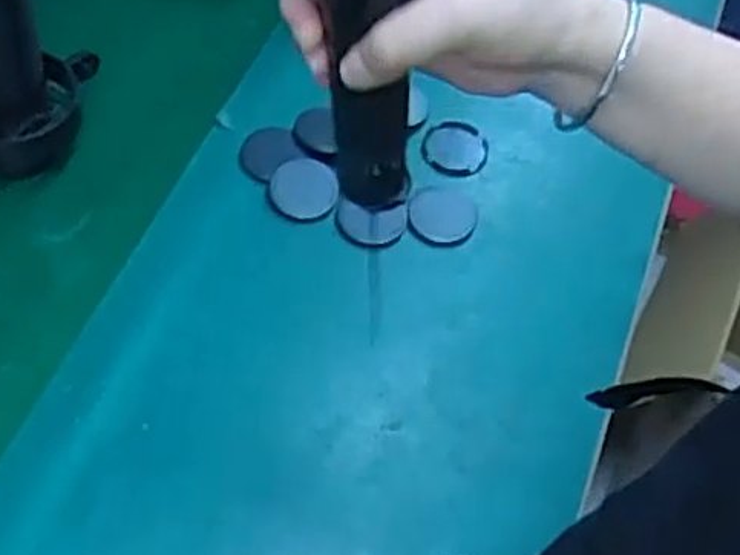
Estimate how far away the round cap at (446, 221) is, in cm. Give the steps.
Opposite edges: (407, 217), (477, 217)
Actual size ≈ 5.2 cm
Apparent size = 477 − 407 = 70 px
Focal length ≈ 980 px
Depth = focal length × actual size / apparent size = 980 × 5.2 / 70 = 72.8 cm
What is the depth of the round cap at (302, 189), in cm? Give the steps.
Opposite edges: (266, 189), (338, 189)
Actual size ≈ 5.3 cm
Apparent size = 338 − 266 = 72 px
Depth = focal length × actual size / apparent size = 980 × 5.3 / 72 = 72.1 cm
